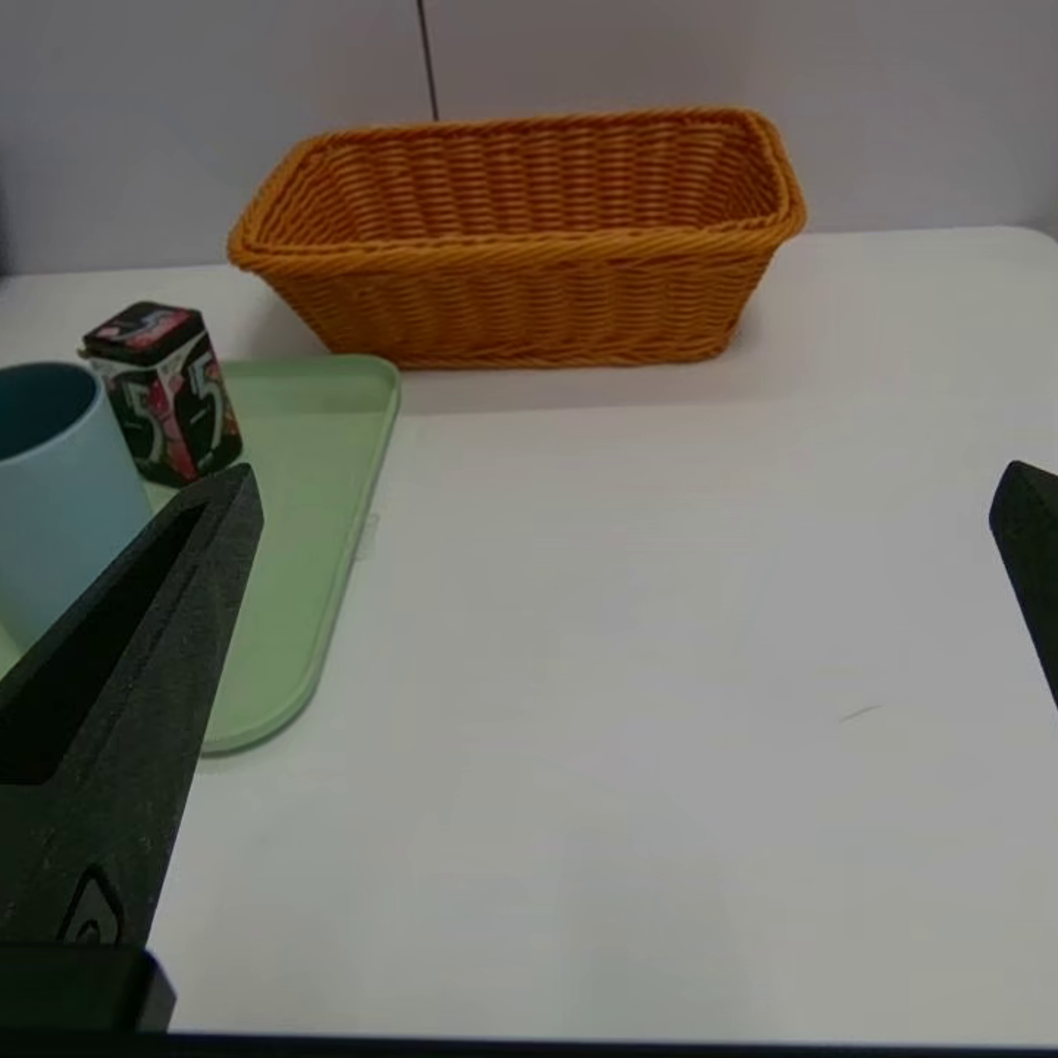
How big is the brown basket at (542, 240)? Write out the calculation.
Actual size ≈ 27.5 cm
Opposite edges: (233, 262), (798, 228)
Size in pixels = sqrt((798 - 233)^2 + (262 - 228)^2) = 566 px
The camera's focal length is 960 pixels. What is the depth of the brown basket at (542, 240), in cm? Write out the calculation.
Distance = focal length * actual size / size in pixels = 960 * 27.5 / 566 = 46.6 cm
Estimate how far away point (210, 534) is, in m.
0.103
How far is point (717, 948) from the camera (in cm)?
27.7
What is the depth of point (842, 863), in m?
0.295
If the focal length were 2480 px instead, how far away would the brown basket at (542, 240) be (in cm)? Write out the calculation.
Distance = focal length * actual size / size in pixels = 2480 * 27.5 / 566 = 120.5 cm
